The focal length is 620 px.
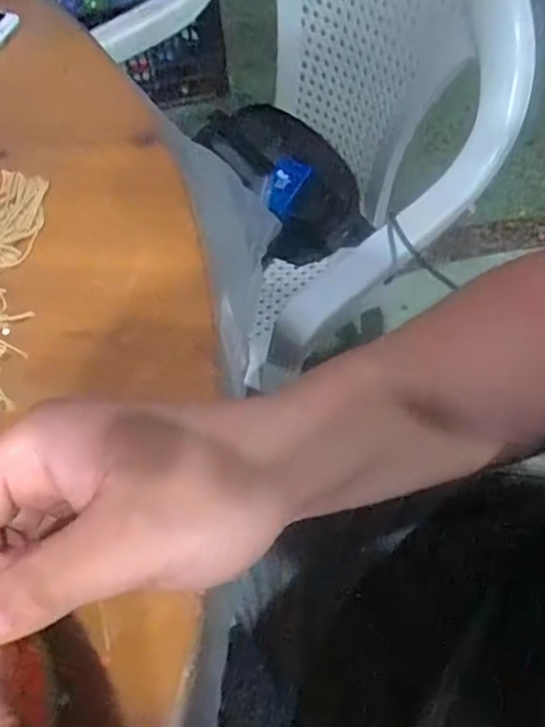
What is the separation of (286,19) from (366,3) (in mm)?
106

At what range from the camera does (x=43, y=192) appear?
1.532 feet

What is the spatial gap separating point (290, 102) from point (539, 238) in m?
0.82

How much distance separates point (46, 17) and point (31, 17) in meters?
0.01

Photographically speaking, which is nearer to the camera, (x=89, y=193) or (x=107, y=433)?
(x=107, y=433)

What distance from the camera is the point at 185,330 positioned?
41.4cm

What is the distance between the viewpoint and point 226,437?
0.21 m

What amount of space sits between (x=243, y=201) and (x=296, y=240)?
373mm

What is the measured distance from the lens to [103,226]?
459 millimetres

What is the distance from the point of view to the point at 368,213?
972 millimetres

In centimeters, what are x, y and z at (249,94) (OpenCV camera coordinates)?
(-5.9, -65.4, 152.4)

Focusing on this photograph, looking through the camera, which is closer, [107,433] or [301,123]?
[107,433]

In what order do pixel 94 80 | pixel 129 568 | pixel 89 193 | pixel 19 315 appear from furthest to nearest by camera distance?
pixel 94 80
pixel 89 193
pixel 19 315
pixel 129 568

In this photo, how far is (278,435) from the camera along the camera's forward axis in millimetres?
220

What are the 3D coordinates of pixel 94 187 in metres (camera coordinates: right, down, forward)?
(-0.139, -0.136, 0.476)

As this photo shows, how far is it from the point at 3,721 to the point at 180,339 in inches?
10.46

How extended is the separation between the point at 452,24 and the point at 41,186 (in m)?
0.56

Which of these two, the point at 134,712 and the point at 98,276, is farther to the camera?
the point at 98,276

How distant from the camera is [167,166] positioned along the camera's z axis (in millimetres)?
484

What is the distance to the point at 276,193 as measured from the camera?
920 millimetres

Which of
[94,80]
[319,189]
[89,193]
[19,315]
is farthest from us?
[319,189]

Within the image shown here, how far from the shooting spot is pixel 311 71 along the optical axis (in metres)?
0.85

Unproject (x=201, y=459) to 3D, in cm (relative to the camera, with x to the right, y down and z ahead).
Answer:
(-2.3, 3.1, 19.8)
